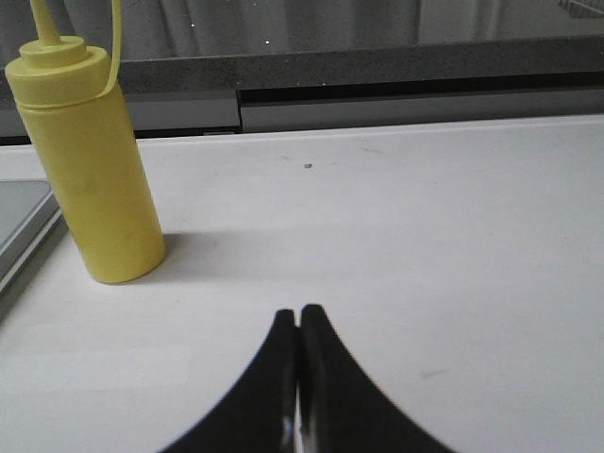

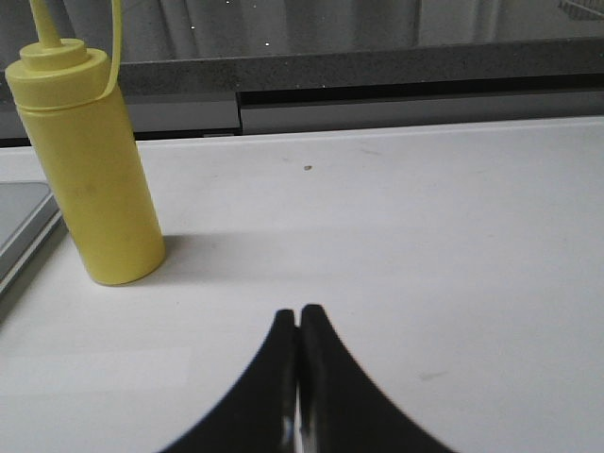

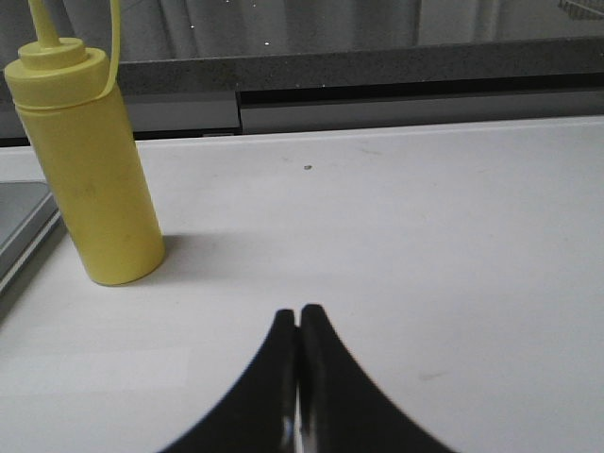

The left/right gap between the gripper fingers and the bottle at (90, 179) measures 13.8 cm to the left.
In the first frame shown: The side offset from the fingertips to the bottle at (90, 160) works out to 13.6 cm to the left.
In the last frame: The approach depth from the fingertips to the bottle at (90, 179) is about 19.0 cm.
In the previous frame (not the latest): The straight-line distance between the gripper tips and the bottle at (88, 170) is 23.3 cm.
